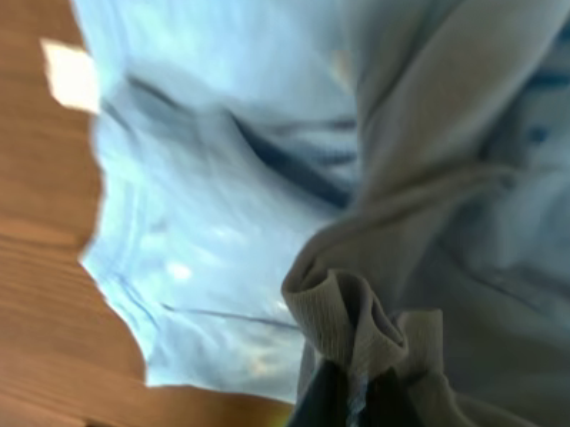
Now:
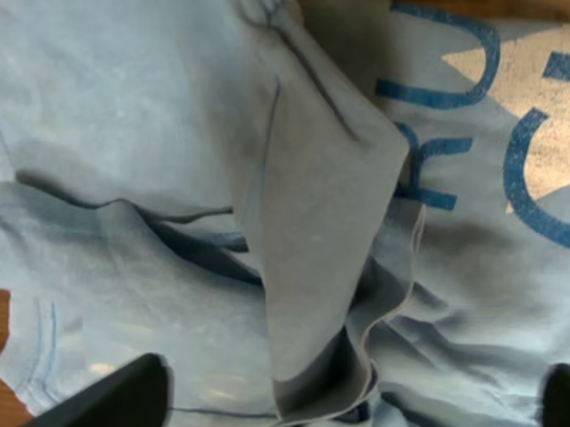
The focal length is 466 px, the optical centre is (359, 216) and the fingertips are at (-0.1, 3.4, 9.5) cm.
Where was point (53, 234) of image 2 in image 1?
[159, 133]
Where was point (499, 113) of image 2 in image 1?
out of view
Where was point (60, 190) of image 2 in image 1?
[167, 96]
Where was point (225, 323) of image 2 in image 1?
[298, 234]
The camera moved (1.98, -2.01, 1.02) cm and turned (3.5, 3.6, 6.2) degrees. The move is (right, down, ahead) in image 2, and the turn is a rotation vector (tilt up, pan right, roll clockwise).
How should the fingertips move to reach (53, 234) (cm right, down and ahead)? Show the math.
Same point in image 1: (159, 133)
Lens distortion: small
Corrected for the turn = (159, 133) rotated by (-3.5, -3.6, -6.2) degrees = (119, 184)
Disparity in x = 119 - 53 = 66 px
Pixels from centre = 119 - 359 = -240 px
Depth = (focal length * move right - pixels from centre * move ahead) / disparity = (466 * 1.98 - (-240) * 1.02) / 66 = (922.68 - (-244.8)) / 66 = 1167.48 / 66 = 17.7 cm
Right of the camera ~ -11.8 cm
Down from the camera ~ 0.7 cm
Offset = (right, down, depth) - fingertips = (-11.8, 0.7, 17.7) - (-0.1, 3.4, 9.5) = (-11.7, -2.7, 8.2) cm
Between the fingers? no
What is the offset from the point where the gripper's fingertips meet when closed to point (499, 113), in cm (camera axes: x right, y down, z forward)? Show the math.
Same point in image 1: out of view, so can't triangulate
Depth ~ 14.0 cm
Right of the camera = (x - centre x) * depth / focal length = (499 - 359) * 14.0 / 466 = 4.2 cm
Down from the camera = (y - centre y) * depth / focal length = (113 - 216) * 14.0 / 466 = -3.1 cm
Offset = (right, down, depth) - fingertips = (4.2, -3.1, 14.0) - (-0.1, 3.4, 9.5) = (4.3, -6.5, 4.5) cm
Between the fingers? no
